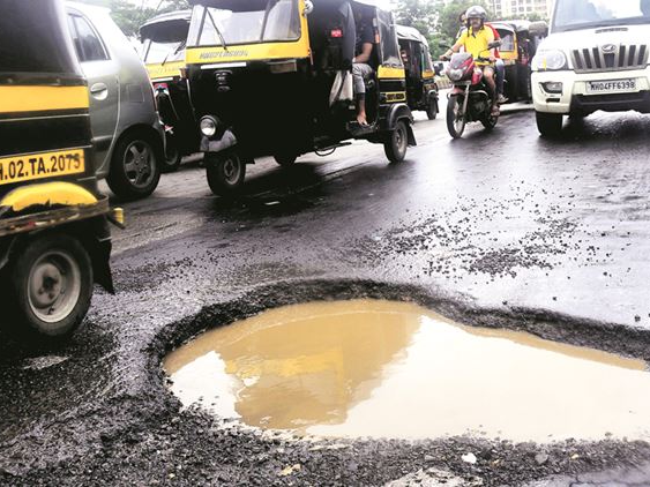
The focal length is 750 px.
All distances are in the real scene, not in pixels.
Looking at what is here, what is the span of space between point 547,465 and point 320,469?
77 cm

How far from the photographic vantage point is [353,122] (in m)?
9.29

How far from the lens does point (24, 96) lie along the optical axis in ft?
12.5

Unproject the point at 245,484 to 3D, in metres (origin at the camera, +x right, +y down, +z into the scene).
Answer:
(-0.26, 0.80, 2.50)

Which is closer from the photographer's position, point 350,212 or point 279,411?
point 279,411

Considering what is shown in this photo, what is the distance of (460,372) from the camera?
3445 millimetres

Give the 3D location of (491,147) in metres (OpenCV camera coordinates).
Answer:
(2.39, -1.39, 10.64)

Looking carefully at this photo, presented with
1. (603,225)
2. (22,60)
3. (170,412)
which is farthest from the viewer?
(603,225)

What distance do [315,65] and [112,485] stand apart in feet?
21.6

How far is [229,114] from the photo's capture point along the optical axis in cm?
831

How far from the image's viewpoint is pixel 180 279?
5021mm

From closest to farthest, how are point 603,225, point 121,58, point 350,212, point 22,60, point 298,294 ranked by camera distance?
point 22,60, point 298,294, point 603,225, point 350,212, point 121,58

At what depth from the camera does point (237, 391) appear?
344 cm

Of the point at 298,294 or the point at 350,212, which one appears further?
the point at 350,212

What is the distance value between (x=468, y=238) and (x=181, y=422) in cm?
305

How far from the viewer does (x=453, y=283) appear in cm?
449

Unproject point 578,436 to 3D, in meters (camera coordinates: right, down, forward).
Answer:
(0.93, 0.71, 2.71)

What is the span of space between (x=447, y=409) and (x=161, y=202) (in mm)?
5887

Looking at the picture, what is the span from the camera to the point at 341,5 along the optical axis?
8703 mm

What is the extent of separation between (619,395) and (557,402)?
0.86 feet

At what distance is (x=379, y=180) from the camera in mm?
8684

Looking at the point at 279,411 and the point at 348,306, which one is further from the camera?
the point at 348,306

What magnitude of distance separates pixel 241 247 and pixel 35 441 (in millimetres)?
3074
